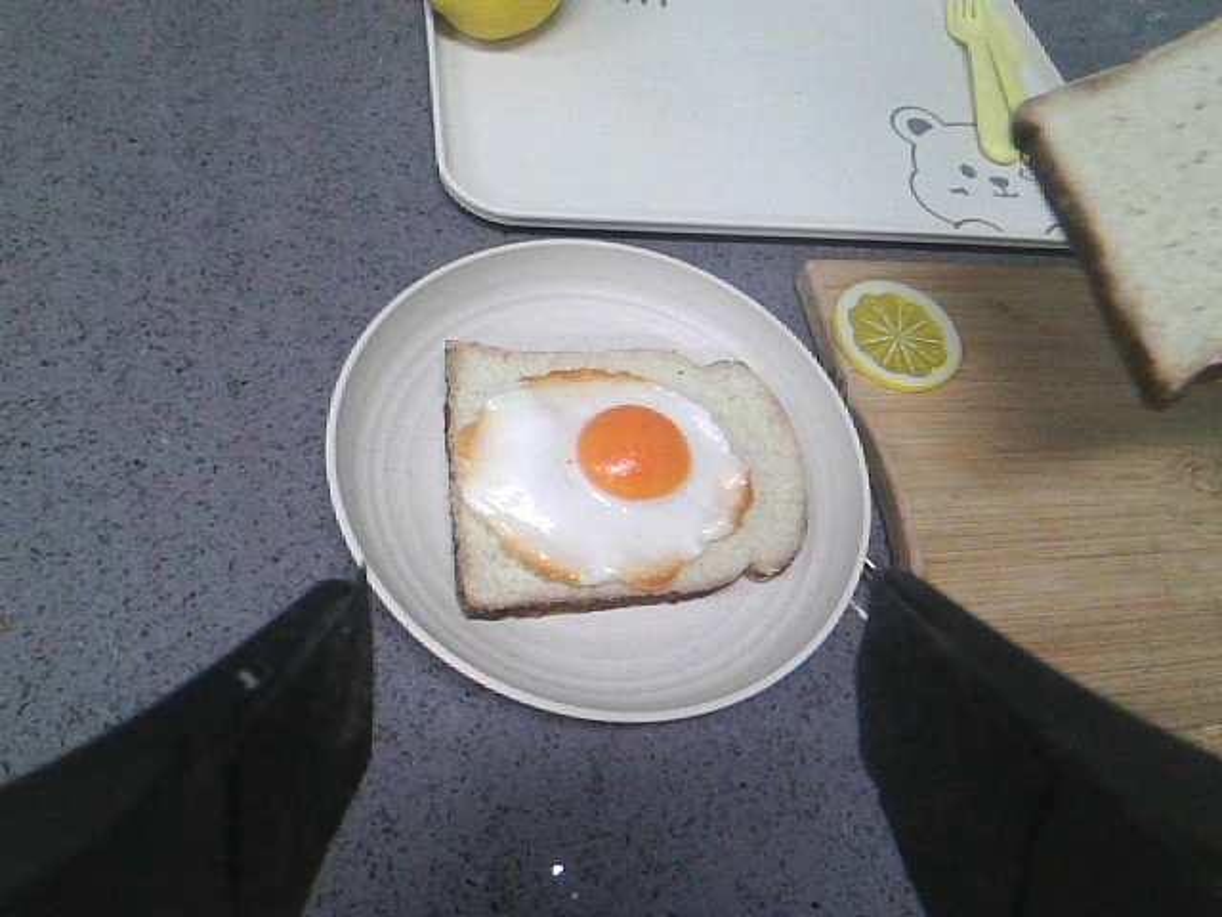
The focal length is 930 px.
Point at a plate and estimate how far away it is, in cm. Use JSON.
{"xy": [642, 663], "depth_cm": 31.7}
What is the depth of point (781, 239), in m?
0.456
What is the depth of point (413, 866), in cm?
27.3
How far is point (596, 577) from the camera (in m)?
0.315
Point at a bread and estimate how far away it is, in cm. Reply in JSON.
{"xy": [499, 587], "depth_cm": 30.8}
